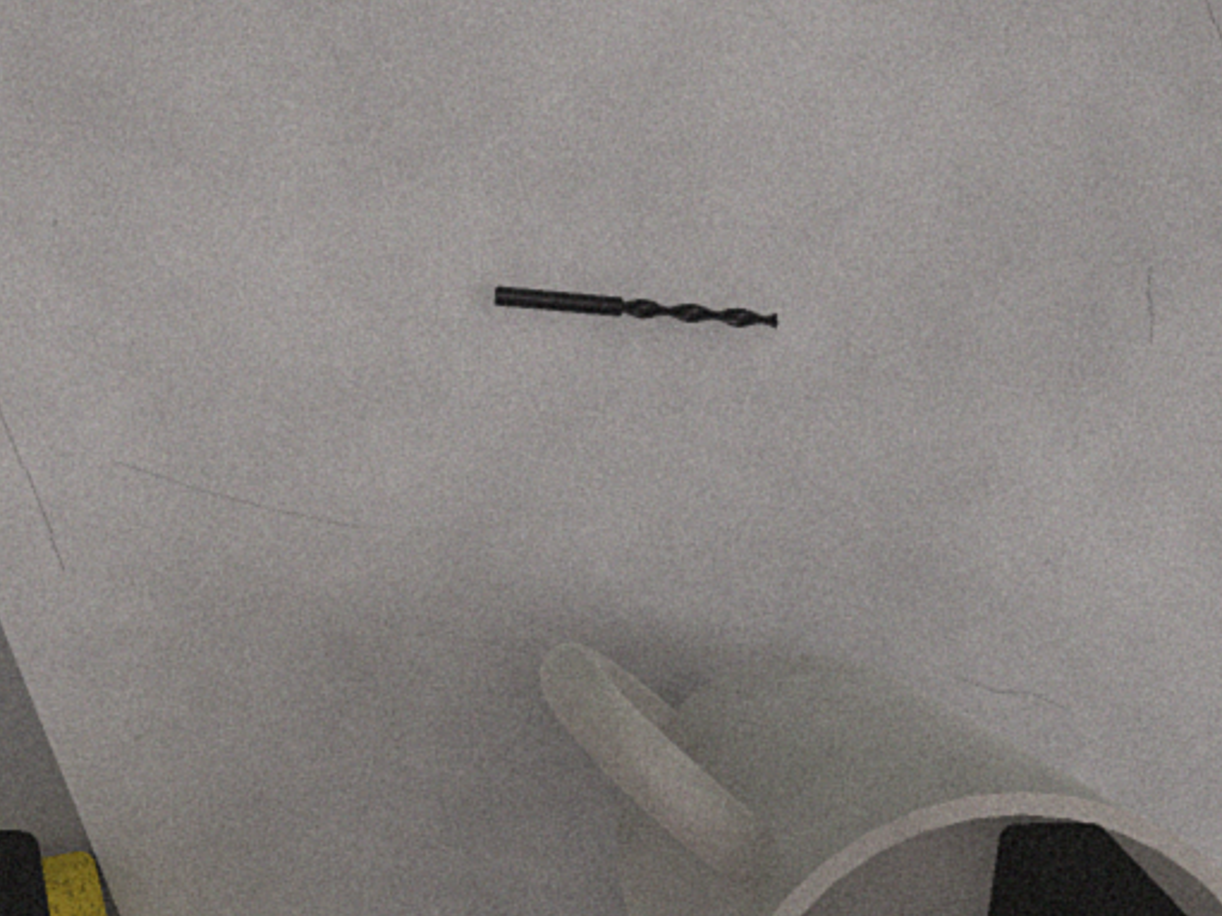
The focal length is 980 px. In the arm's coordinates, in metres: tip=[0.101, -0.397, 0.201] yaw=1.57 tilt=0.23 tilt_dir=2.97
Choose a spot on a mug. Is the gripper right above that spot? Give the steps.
Mug: at (823, 814)
Going straight down, the gripper lands at: (494, 643)
Gap right in the picture ≈ 0.045 m
Gap up in the picture ≈ -0.010 m
Picture right, in the arm's axes = (cos(yaw), sin(yaw)) = (cos(1.57), sin(1.57)) = (0.001, 1.000)
Picture up, in the arm's axes = (-sin(yaw), cos(yaw)) = (-1.000, 0.001)
Move = gap right * picture right + gap up * picture up = 0.045 * (0.001, 1.000) + (-0.010) * (-1.000, 0.001) = (0.010, 0.045) m
Target = tip + move = (0.101, -0.397) + (0.010, 0.045) = (0.111, -0.352) m
Distance to move = sqrt(0.010^2 + 0.045^2) = 0.046 m
Lined up (within 0.02 m)? 0.046 >= 0.02, so no
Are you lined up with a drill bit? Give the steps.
Drill bit: at (620, 307)
Going straight down, the gripper lands at: (494, 643)
Gap right in the picture ≈ 0.027 m
Gap up in the picture ≈ 0.070 m
Picture right, in the arm's axes = (cos(yaw), sin(yaw)) = (cos(1.57), sin(1.57)) = (0.001, 1.000)
Picture up, in the arm's axes = (-sin(yaw), cos(yaw)) = (-1.000, 0.001)
Move = gap right * picture right + gap up * picture up = 0.027 * (0.001, 1.000) + 0.070 * (-1.000, 0.001) = (-0.070, 0.027) m
Target = tip + move = (0.101, -0.397) + (-0.070, 0.027) = (0.031, -0.370) m
Distance to move = sqrt((-0.070)^2 + 0.027^2) = 0.075 m
Lined up (within 0.02 m)? 0.075 >= 0.02, so no
